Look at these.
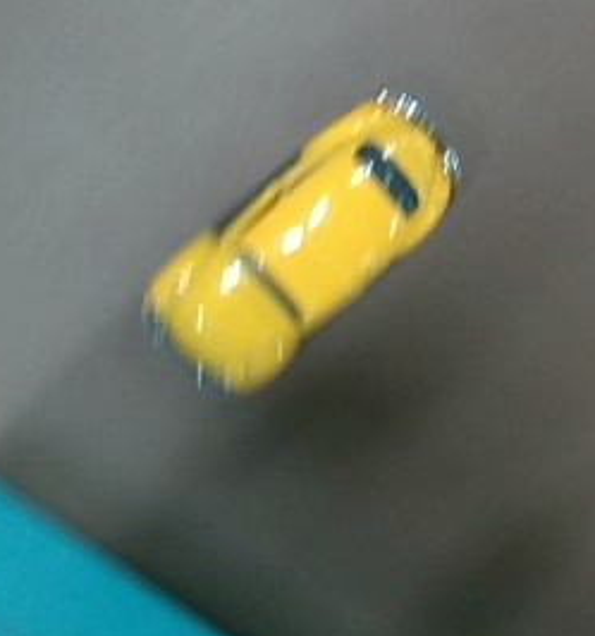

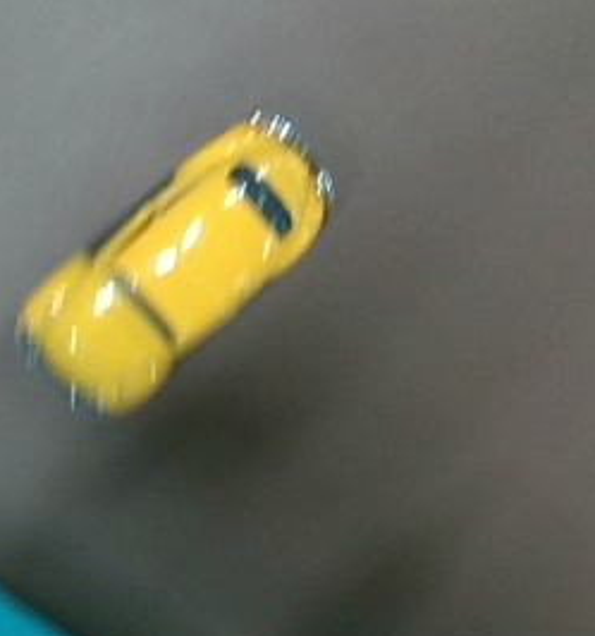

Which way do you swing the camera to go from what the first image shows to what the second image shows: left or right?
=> Right.
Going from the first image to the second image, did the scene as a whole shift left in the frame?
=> Yes.
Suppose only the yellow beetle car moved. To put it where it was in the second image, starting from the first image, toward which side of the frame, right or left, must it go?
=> Left.
